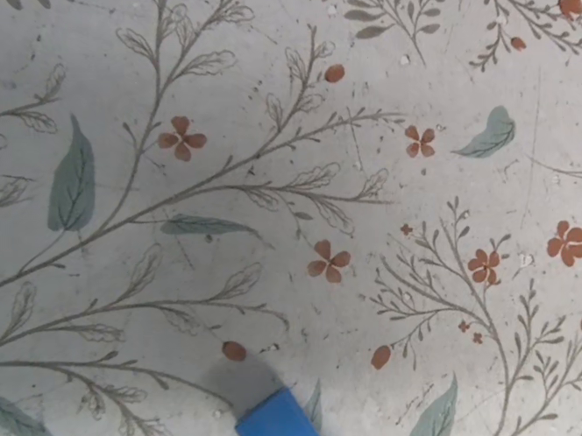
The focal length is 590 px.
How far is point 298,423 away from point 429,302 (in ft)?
0.204

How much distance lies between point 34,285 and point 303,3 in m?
0.126

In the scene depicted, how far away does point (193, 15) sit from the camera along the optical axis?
8.62 inches

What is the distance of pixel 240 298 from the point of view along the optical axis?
0.201 metres

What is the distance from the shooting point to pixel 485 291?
205 mm

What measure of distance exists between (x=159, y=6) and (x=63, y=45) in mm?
33

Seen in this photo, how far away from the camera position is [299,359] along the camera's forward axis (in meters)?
0.198

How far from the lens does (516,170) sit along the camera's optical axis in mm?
215

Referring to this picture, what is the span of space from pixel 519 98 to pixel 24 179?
173mm

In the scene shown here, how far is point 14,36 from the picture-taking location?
214 millimetres

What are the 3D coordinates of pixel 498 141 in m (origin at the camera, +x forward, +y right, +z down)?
(0.217, 0.080, -0.027)

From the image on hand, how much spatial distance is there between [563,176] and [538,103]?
0.028 m

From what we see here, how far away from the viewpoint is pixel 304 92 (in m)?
0.216

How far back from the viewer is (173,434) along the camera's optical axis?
0.192m

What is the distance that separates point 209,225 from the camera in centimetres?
20.5

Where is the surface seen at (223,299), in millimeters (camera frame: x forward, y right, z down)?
(200, -20, 26)

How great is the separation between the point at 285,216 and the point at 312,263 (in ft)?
0.058

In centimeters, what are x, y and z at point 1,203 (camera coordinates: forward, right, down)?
(20.3, -8.6, -0.3)
